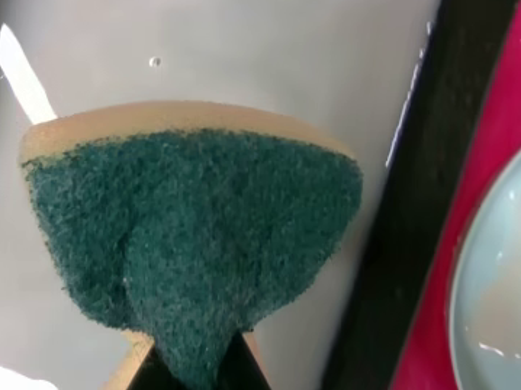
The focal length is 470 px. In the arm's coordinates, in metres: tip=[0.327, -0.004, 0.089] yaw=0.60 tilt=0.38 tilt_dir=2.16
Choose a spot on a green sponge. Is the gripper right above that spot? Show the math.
Green sponge: at (196, 195)
Spot straight below the gripper: (197, 358)
Gap right in the picture ≈ 0.000 m
Gap up in the picture ≈ 0.033 m
Picture right, in the arm's axes = (cos(yaw), sin(yaw)) = (cos(0.60), sin(0.60)) = (0.825, 0.565)
Picture up, in the arm's axes = (-sin(yaw), cos(yaw)) = (-0.565, 0.825)
Move = gap right × picture right + gap up × picture up = 0.000 × (0.825, 0.565) + 0.033 × (-0.565, 0.825) = (-0.019, 0.027) m
Target = tip + move = (0.327, -0.004) + (-0.019, 0.027) = (0.308, 0.023) m
Distance to move = √((-0.019)² + 0.027²) = 0.033 m
Lined up (within 0.02 m)? 0.033 ≥ 0.02, so no
